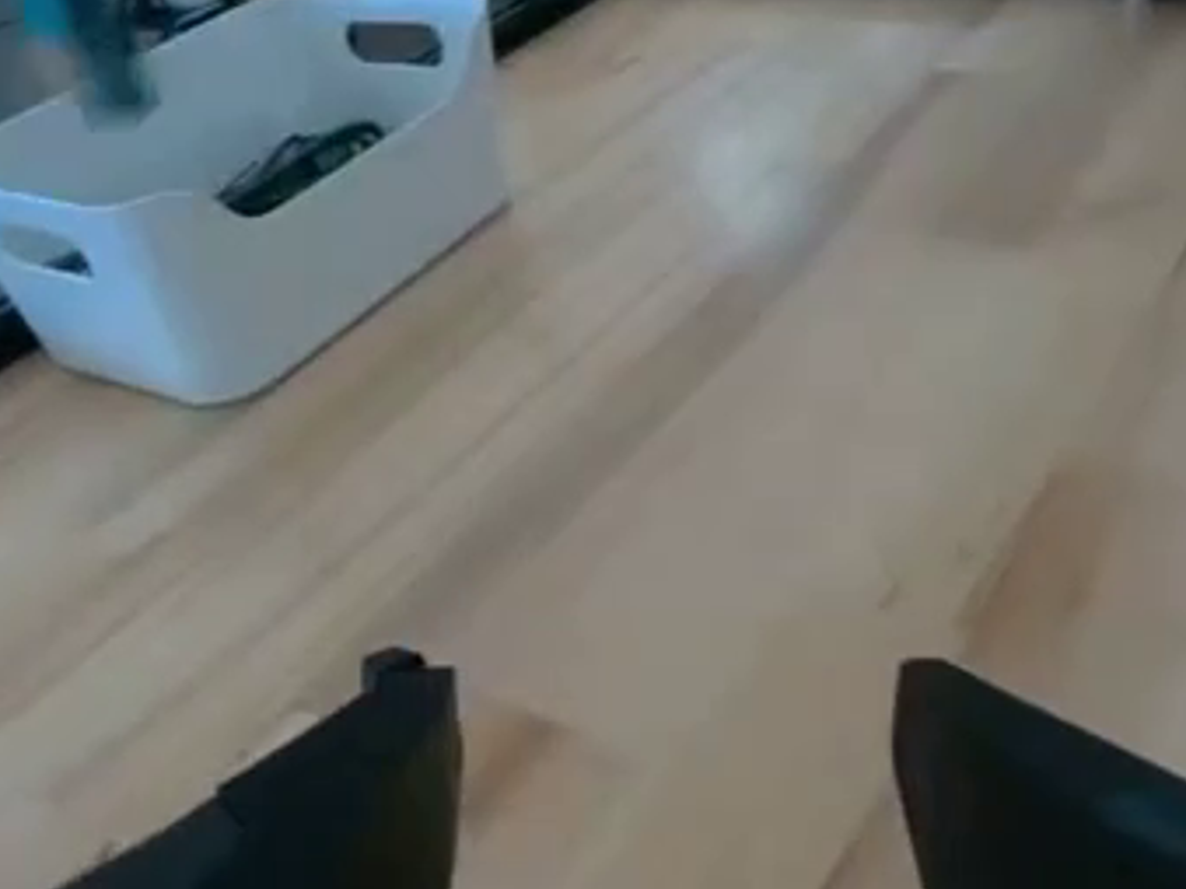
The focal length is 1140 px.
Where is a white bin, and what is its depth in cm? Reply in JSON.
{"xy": [176, 295], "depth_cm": 37.7}
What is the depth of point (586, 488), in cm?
33.7
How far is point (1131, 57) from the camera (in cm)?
50.9
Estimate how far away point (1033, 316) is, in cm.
36.5
